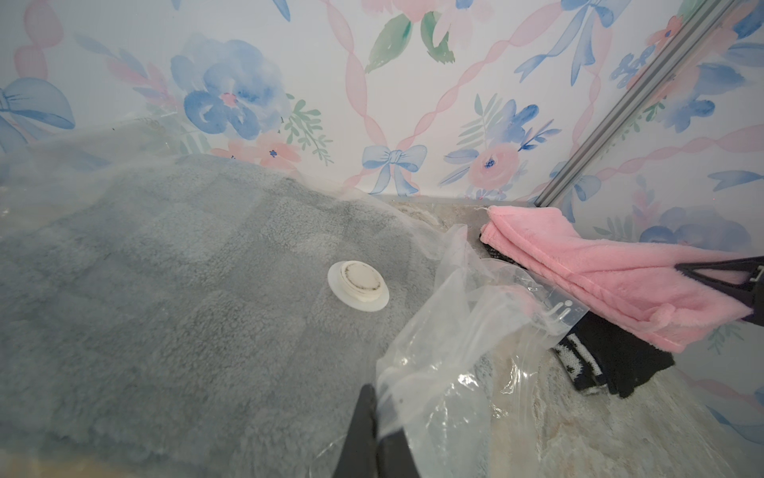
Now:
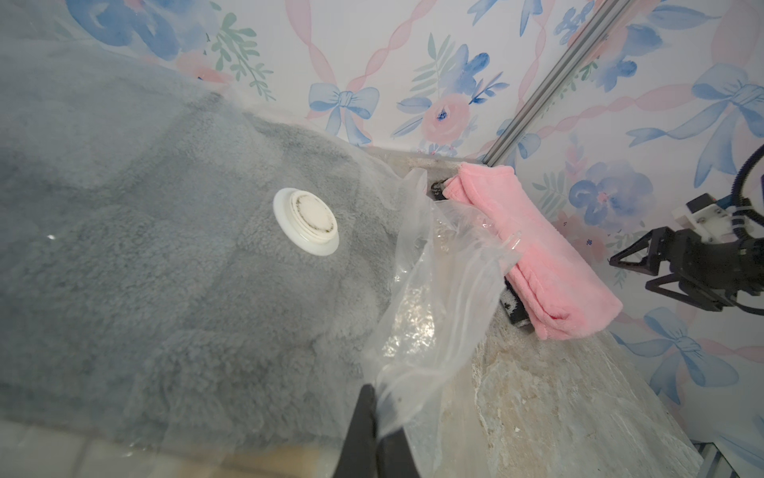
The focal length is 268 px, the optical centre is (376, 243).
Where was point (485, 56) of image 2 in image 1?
[534, 107]
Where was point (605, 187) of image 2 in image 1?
[685, 235]
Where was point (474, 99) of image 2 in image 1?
[523, 146]
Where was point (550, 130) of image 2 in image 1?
[612, 171]
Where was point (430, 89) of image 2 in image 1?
[477, 141]
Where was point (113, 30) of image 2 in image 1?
[214, 123]
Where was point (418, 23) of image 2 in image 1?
[464, 87]
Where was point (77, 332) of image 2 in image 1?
[191, 406]
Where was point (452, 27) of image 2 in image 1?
[498, 86]
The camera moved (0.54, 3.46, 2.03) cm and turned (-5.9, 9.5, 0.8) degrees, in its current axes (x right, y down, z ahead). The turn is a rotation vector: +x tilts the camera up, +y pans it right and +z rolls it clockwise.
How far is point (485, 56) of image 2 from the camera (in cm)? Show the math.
In image 1: (534, 107)
Lens distortion: small, but non-square pixels can throw off triangulation
Depth: about 56.0 cm
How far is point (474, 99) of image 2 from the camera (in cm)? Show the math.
In image 1: (523, 146)
Lens distortion: small, but non-square pixels can throw off triangulation
Depth: about 63.9 cm
